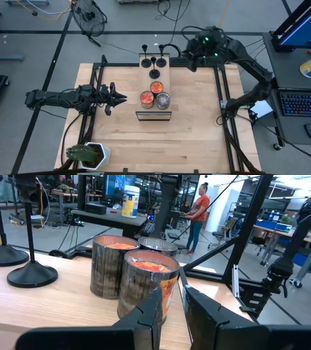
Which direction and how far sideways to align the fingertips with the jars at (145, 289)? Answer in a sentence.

The lateral move that lines the hand up with the jars at (145, 289) is 2.3 centimetres to the left.

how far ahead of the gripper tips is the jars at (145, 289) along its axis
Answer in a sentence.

In the pointing direction, the distance still to close between the jaws and the jars at (145, 289) is 6.6 centimetres.

